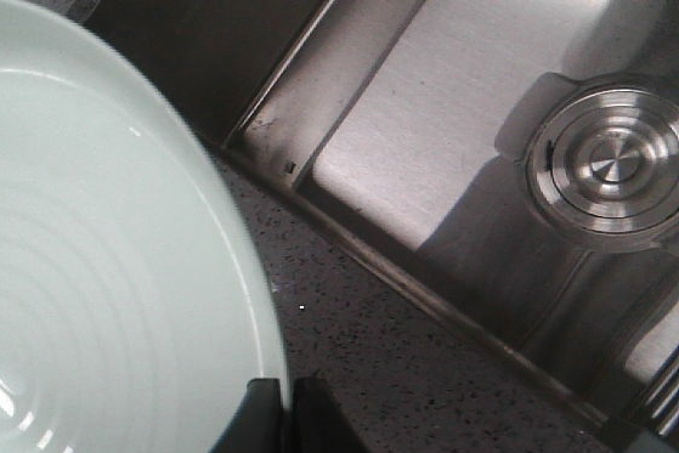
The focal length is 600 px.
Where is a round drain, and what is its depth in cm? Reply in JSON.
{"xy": [604, 154], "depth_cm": 45.6}
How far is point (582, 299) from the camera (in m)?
0.44
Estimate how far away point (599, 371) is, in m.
0.42
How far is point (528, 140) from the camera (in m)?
0.47
